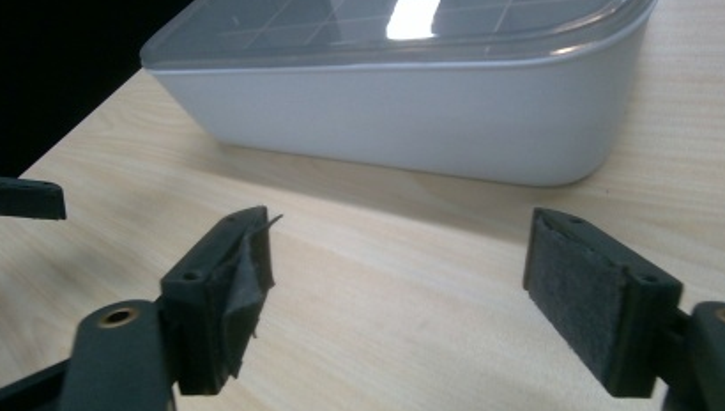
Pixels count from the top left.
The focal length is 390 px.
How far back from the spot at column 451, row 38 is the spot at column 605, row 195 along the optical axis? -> 3.2 centimeters
